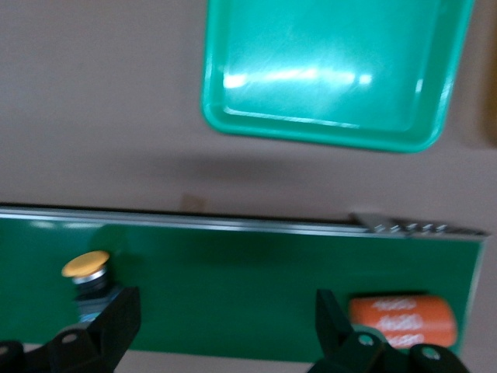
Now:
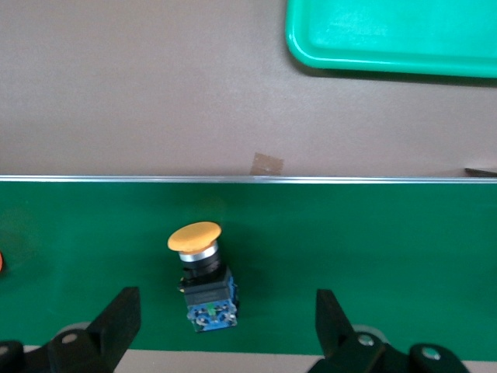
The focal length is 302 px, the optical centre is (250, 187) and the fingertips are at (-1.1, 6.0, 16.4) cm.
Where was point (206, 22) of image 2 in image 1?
[143, 88]
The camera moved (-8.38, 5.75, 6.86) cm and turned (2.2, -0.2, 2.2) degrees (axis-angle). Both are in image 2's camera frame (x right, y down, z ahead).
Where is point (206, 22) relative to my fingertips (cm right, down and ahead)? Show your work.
In image 1: (143, 88)
Lens distortion: small
With the camera's turn undone = (143, 88) rotated by (-2.2, 0.2, -2.2) degrees = (142, 105)
Parallax in y = 105 − 22 = 83 px
Pixels from centre = 105 − 187 = -82 px
Depth = (focal length × move down − pixels from centre × move ahead) ÷ parallax = (302 × 5.75 − (-82) × 6.86) ÷ 83 = (1736.5 − (-562.52)) ÷ 83 = 2299.02 ÷ 83 = 27.7 cm
Right of the camera ≈ -4.0 cm
Down from the camera ≈ -15.4 cm
From the fingertips = (right, down, depth) − fingertips = (-4.0, -15.4, 27.7) − (-1.1, 6.0, 16.4) = (-2.9, -21.4, 11.3) cm
Between the fingers? no
